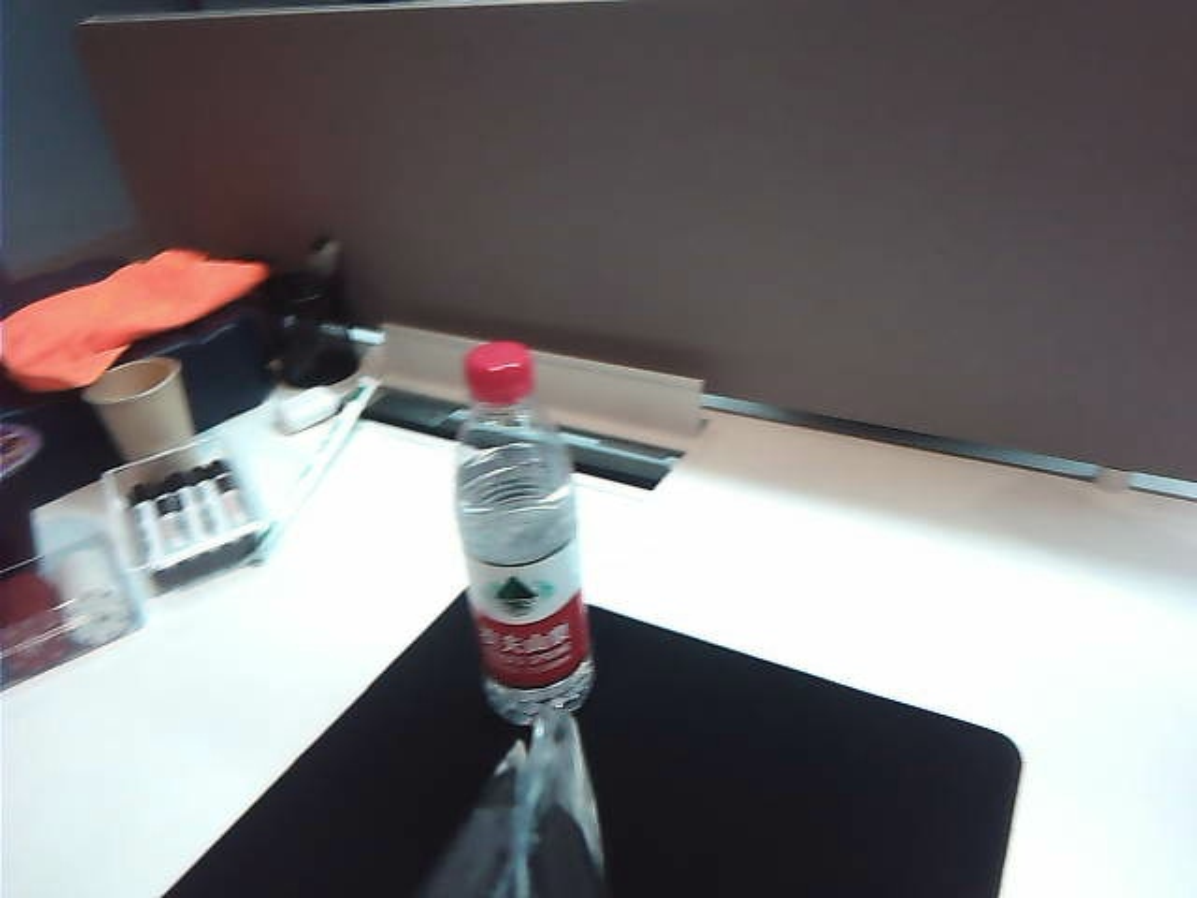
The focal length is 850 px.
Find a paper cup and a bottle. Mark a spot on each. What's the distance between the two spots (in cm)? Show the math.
Paper cup: pixel (139, 403), depth ~ 70.9 cm
Bottle: pixel (526, 562), depth ~ 42.6 cm
Difference across the image ~ 36.1 cm
Depth difference = 70.9 - 42.6 = 28.3 cm
Total distance = sqrt(difference across the image**2 + depth difference**2) = sqrt(36.1**2 + 28.3**2) = 45.9 cm
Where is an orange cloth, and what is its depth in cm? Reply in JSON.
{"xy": [113, 309], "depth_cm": 81.2}
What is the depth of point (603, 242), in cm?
74.1
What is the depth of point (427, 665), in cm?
54.2
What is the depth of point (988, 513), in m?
0.63
